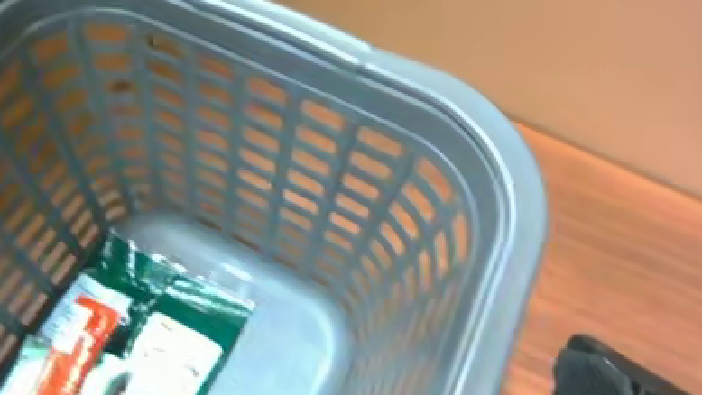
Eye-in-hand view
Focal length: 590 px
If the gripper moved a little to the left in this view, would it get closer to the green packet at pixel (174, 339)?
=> yes
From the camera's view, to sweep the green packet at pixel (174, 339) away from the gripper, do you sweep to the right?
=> no
